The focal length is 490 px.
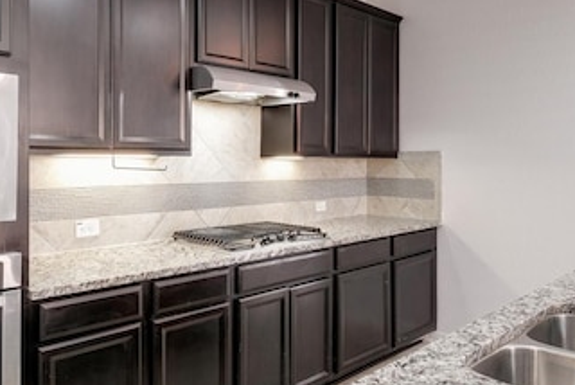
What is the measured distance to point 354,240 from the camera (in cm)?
321

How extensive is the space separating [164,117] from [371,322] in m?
1.95

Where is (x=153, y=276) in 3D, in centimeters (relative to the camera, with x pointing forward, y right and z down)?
(214, -59, 36)

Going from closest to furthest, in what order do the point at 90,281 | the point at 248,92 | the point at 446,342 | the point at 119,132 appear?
the point at 446,342 < the point at 90,281 < the point at 119,132 < the point at 248,92

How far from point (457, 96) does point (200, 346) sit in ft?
8.69

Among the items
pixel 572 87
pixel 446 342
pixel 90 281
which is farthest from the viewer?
pixel 572 87

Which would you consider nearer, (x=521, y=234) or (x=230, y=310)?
(x=230, y=310)

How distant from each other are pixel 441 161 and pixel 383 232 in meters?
0.86

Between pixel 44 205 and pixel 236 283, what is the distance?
102 centimetres

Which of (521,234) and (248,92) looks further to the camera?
(521,234)

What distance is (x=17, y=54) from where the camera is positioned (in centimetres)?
170

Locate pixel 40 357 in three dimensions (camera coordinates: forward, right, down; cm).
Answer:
(180, -92, 60)

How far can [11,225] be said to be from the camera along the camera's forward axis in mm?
1700

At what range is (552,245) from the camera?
11.2 ft

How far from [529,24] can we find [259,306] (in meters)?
2.62

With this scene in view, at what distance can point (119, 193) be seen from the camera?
2.66 meters

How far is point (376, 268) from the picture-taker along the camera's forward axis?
3.42m

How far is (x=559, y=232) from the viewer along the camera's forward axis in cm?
339

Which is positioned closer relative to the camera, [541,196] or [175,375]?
[175,375]

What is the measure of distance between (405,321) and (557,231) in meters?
1.18

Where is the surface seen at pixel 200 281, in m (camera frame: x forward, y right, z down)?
(2.33, -0.42, 0.41)

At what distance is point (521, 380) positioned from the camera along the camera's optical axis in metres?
1.44

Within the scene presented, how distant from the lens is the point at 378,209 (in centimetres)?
435
